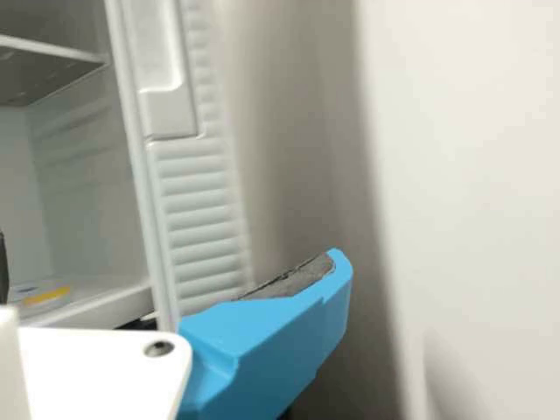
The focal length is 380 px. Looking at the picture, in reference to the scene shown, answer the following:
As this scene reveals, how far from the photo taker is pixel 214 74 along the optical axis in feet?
0.567

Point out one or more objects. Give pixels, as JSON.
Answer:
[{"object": "door", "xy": [197, 220]}]

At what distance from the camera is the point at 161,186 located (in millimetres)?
166
